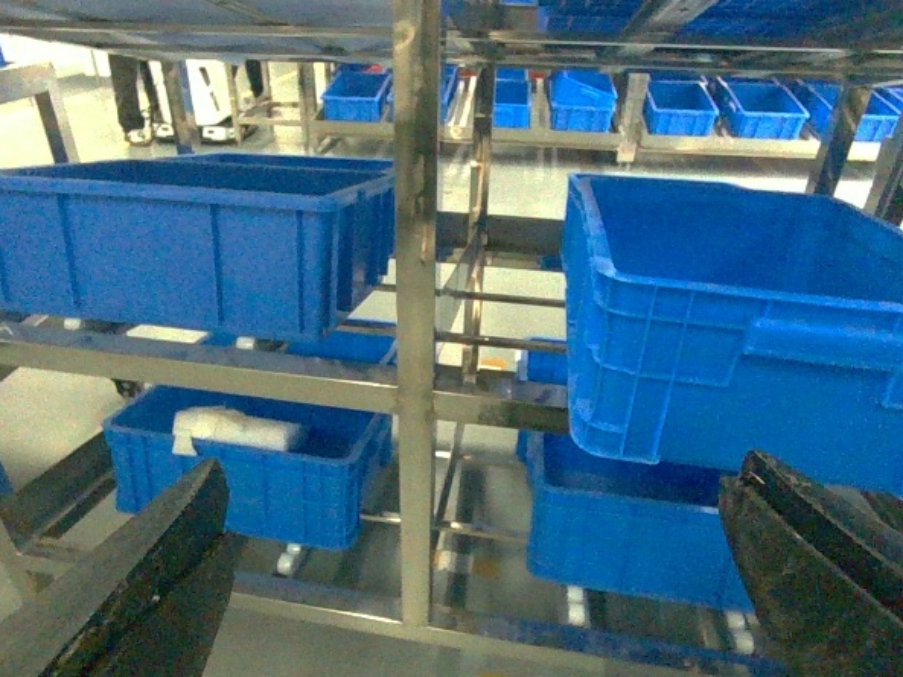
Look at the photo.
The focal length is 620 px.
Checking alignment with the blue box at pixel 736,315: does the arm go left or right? I'm going with right.
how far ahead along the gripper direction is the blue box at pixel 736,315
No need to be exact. Approximately 31 centimetres.
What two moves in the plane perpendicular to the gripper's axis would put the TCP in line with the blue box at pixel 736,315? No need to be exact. Go 21 centimetres right and 14 centimetres down.
